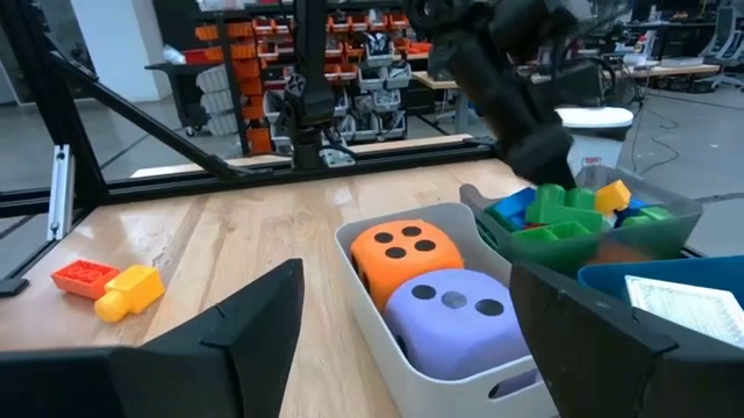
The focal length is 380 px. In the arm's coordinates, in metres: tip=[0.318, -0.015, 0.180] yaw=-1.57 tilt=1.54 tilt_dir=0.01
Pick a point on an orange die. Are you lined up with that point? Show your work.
Orange die: pixel (407, 261)
Going straight down, the gripper lands: below the image
Gap right in the image ≈ 0.007 m
Gap up in the image ≈ 0.160 m
Image right, in the arm's axes = (cos(yaw), sin(yaw)) = (cos(-1.57), sin(-1.57)) = (0.001, -1.000)
Image up, in the arm's axes = (-sin(yaw), cos(yaw)) = (1.000, 0.001)
Move = gap right × image right + gap up × image up = 0.007 × (0.001, -1.000) + 0.160 × (1.000, 0.001) = (0.160, -0.007) m
New position = tip + move = (0.318, -0.015) + (0.160, -0.007) = (0.478, -0.022) m
Length of the move = √(0.160² + (-0.007)²) = 0.160 m
Lined up (within 0.02 m)? 0.160 ≥ 0.02, so no
